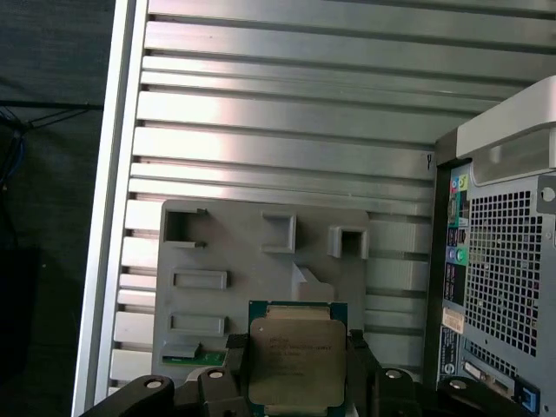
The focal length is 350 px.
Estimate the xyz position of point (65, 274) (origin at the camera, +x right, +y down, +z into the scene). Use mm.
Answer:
(-751, 224, 1217)

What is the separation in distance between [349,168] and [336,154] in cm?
2.1

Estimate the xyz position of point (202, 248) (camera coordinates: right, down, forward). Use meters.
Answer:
(-0.077, 0.038, 0.361)

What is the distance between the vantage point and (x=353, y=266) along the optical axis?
361 mm

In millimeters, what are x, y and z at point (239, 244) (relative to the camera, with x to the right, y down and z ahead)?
(-39, 34, 361)

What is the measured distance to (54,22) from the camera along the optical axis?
1.29 meters

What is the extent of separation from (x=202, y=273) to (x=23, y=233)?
3.988 ft

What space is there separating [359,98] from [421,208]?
138mm

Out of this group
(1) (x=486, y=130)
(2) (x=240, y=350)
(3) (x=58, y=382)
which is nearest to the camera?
(2) (x=240, y=350)

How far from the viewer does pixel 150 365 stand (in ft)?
1.18

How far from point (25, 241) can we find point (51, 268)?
13.8 cm

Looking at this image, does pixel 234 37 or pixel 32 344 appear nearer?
pixel 234 37

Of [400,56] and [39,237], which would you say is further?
[39,237]

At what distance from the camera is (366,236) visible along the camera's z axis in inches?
12.72

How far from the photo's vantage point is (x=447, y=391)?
0.10 meters

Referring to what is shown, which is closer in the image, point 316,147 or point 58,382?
point 316,147

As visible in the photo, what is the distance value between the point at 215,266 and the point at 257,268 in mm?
44

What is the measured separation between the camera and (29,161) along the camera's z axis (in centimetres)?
125.0

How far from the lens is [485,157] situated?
300 millimetres

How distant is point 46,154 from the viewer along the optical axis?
1253 millimetres

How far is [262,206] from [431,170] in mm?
186

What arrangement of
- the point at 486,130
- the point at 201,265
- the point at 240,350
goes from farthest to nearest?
the point at 201,265
the point at 486,130
the point at 240,350

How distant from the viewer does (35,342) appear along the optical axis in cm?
120.0
